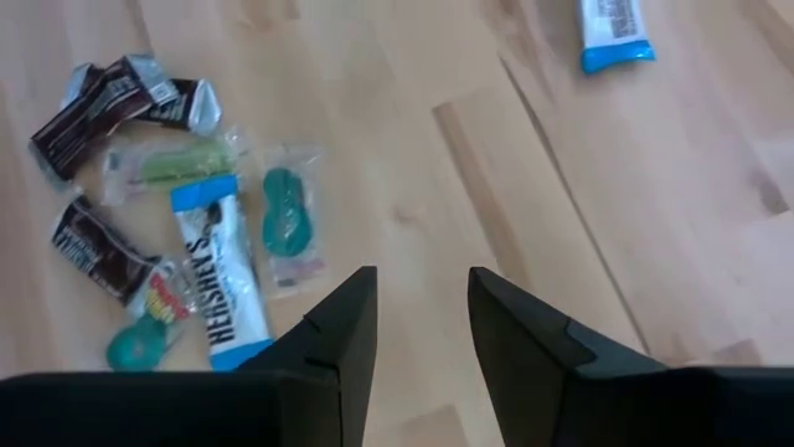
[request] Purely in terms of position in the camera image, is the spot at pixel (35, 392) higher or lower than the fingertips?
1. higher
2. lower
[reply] 2
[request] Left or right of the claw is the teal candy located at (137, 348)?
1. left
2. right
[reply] 1
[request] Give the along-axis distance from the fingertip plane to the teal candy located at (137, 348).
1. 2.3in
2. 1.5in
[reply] 1
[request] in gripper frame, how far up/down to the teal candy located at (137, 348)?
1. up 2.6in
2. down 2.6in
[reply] 2
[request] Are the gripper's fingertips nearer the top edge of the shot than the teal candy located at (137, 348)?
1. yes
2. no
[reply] 1
